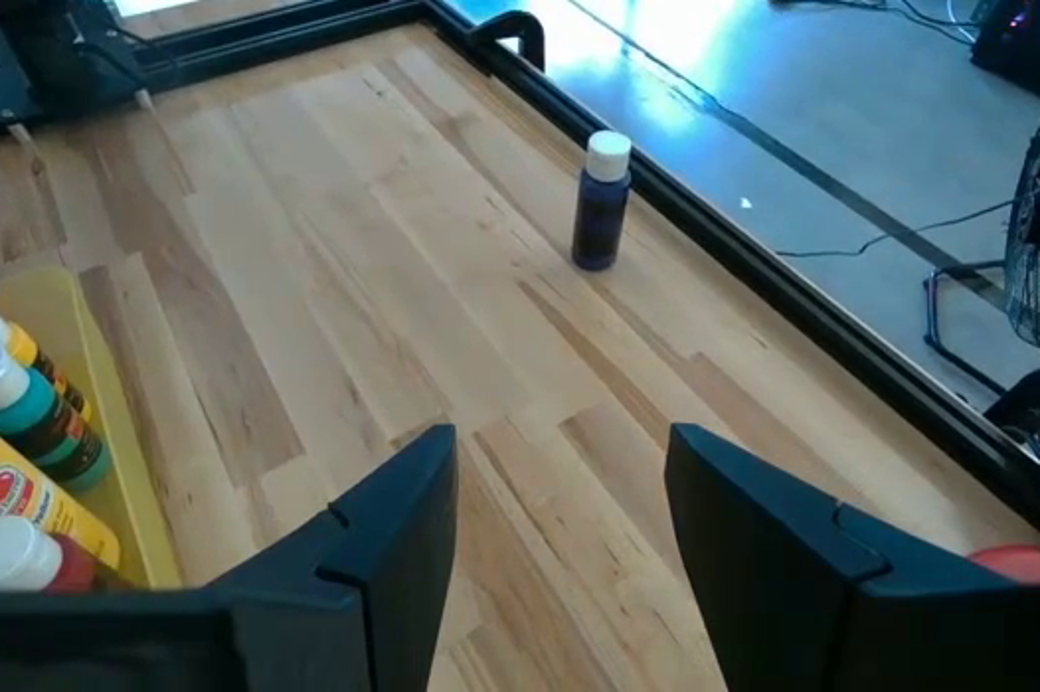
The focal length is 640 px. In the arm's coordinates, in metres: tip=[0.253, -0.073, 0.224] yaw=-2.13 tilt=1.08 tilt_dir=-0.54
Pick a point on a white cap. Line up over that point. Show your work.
White cap: pixel (12, 556)
Spot straight below the gripper: below the picture
Gap right in the picture: about -0.200 m
Gap up in the picture: about 0.034 m
Picture right, in the arm's axes = (cos(yaw), sin(yaw)) = (cos(-2.13), sin(-2.13)) = (-0.531, -0.848)
Picture up, in the arm's axes = (-sin(yaw), cos(yaw)) = (0.848, -0.531)
Move = gap right * picture right + gap up * picture up = -0.200 * (-0.531, -0.848) + 0.034 * (0.848, -0.531) = (0.135, 0.152) m
Goal = tip + move = (0.253, -0.073) + (0.135, 0.152) = (0.388, 0.079) m
Distance to move = sqrt(0.135^2 + 0.152^2) = 0.203 m
Already lined up (within 0.02 m)? 0.203 >= 0.02, so no
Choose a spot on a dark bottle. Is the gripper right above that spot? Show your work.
Dark bottle: pixel (606, 174)
Spot straight below the gripper: below the picture
Gap right in the picture: about 0.044 m
Gap up in the picture: about 0.288 m
Picture right, in the arm's axes = (cos(yaw), sin(yaw)) = (cos(-2.13), sin(-2.13)) = (-0.531, -0.848)
Picture up, in the arm's axes = (-sin(yaw), cos(yaw)) = (0.848, -0.531)
Move = gap right * picture right + gap up * picture up = 0.044 * (-0.531, -0.848) + 0.288 * (0.848, -0.531) = (0.221, -0.190) m
Goal = tip + move = (0.253, -0.073) + (0.221, -0.190) = (0.474, -0.263) m
Distance to move = sqrt(0.221^2 + (-0.190)^2) = 0.291 m
Lined up (within 0.02 m)? 0.291 >= 0.02, so no
